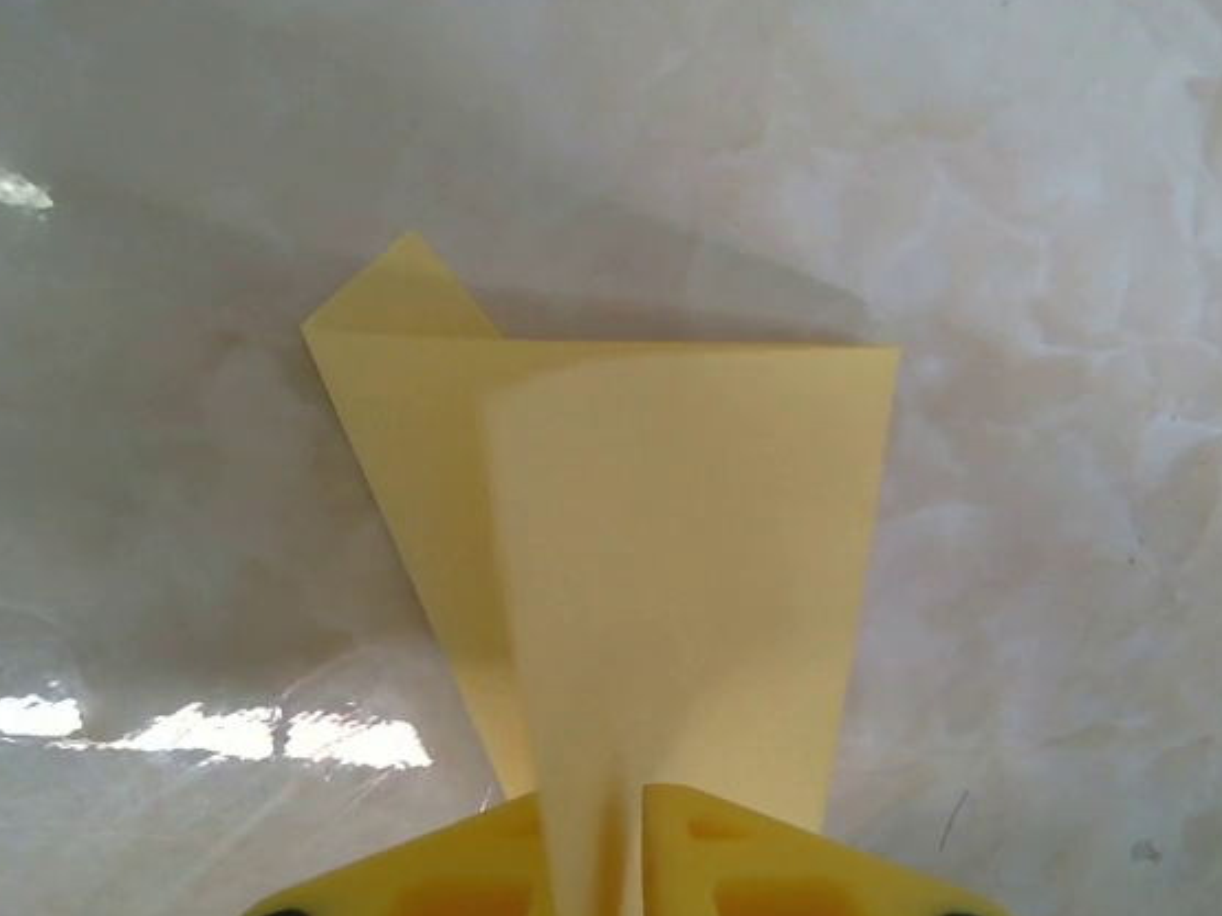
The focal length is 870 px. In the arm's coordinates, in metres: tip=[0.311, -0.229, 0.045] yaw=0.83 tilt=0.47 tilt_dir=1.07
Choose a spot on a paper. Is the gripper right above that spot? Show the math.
Paper: at (679, 544)
Going straight down, the gripper lands at: (531, 690)
Error right in the image ≈ 0.022 m
Error up in the image ≈ 0.017 m
Image right, in the arm's axes = (cos(yaw), sin(yaw)) = (cos(0.83), sin(0.83)) = (0.675, 0.738)
Image up, in the arm's axes = (-sin(yaw), cos(yaw)) = (-0.738, 0.675)
Move = error right · image right + error up · image up = 0.022 · (0.675, 0.738) + 0.017 · (-0.738, 0.675) = (0.002, 0.028) m
New position = tip + move = (0.311, -0.229) + (0.002, 0.028) = (0.313, -0.201) m
Distance to move = √(0.002² + 0.028²) = 0.028 m
Lined up (within 0.02 m)? 0.028 ≥ 0.02, so no
